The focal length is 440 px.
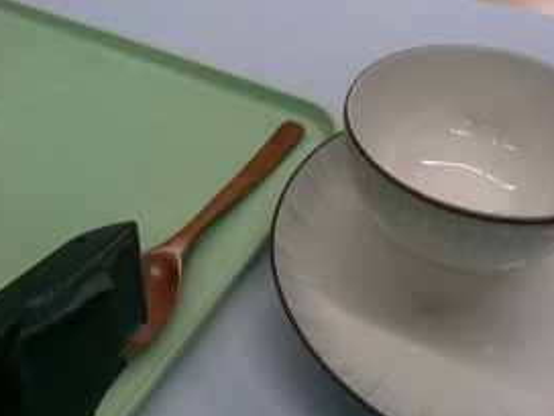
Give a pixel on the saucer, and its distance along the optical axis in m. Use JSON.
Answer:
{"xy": [420, 364], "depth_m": 0.174}

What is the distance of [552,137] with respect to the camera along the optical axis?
200mm

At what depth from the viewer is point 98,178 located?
0.265m

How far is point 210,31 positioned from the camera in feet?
1.239

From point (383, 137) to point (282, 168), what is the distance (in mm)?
65

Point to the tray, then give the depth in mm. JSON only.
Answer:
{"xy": [13, 119], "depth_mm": 306}

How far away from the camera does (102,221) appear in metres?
0.243

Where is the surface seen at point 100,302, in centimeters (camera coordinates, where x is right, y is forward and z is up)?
(-2.8, 7.5, -1.5)

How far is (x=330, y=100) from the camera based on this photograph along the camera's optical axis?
1.004ft

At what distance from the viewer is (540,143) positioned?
0.206 m

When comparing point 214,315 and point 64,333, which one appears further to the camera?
point 214,315

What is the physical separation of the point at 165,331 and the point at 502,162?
0.181 m

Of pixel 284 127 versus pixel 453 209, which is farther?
pixel 284 127

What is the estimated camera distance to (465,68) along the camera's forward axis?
21.4cm

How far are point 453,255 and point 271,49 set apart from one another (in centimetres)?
25.2

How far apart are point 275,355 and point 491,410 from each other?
8.8 cm

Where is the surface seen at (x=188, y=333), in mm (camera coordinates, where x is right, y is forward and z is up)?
(-36, 190, -53)

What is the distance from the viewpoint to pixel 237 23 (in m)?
0.385

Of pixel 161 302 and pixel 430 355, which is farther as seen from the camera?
pixel 161 302
